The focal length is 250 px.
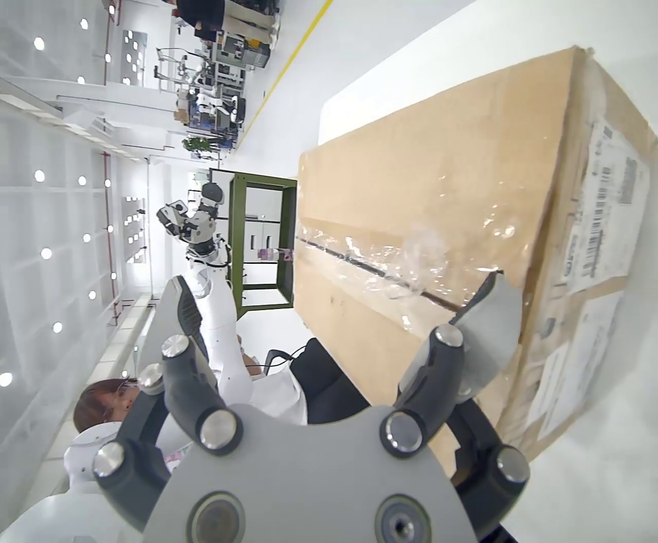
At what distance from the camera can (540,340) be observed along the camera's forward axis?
0.109 m

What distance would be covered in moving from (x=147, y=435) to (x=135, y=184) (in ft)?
23.263

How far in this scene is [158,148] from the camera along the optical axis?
5516 millimetres

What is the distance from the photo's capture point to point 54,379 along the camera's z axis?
392.3 centimetres

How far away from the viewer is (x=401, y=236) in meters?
0.168

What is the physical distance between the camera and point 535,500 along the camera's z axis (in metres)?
0.217

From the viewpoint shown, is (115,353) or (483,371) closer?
(483,371)

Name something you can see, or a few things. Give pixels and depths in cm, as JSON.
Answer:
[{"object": "box", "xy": [420, 170], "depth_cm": 14.9}]

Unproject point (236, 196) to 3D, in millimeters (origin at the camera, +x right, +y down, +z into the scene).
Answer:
(-353, -287, 1057)

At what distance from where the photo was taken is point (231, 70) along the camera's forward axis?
4415 millimetres

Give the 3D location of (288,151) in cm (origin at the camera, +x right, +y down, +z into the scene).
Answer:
(-33.5, -126.6, 278.3)

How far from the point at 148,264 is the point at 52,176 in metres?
2.401

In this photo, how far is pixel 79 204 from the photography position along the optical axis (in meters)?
4.755

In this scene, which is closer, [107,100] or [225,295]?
[225,295]

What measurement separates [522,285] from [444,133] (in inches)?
3.51

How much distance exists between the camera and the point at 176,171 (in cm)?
564.2

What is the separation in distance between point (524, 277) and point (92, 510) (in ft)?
1.722

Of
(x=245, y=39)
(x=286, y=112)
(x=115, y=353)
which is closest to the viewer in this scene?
(x=286, y=112)
